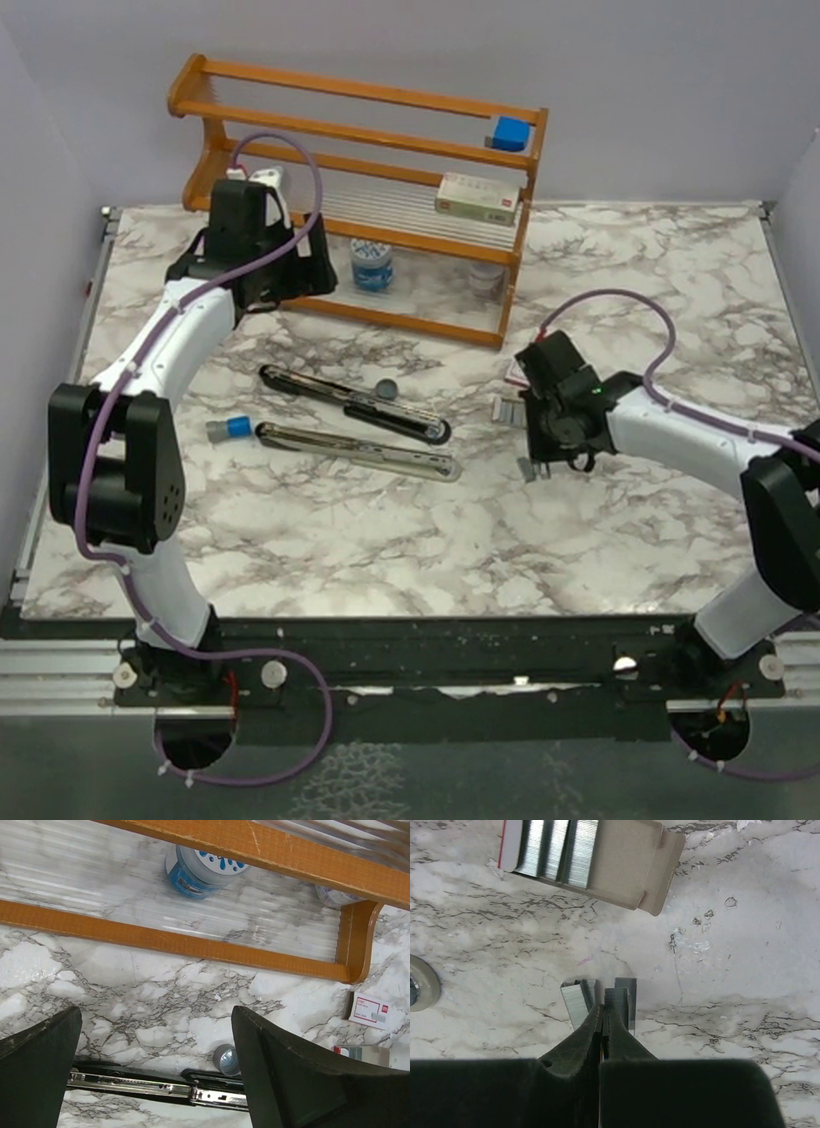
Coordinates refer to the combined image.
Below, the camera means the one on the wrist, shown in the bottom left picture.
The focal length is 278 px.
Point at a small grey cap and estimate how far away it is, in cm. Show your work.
Position in the image: (227, 1059)
Edges: (222, 1045), (229, 1076)
Size in pixels = √((229 − 222)² + (1076 − 1045)²) = 32 px
Real size ≈ 3.5 cm
Depth = focal length × real size / size in pixels = 278 × 3.5 / 32 = 30.4 cm
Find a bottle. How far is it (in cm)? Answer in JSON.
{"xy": [201, 868], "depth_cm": 22.3}
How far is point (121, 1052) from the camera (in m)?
0.288
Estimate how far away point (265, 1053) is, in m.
0.105
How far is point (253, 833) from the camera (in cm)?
14.7
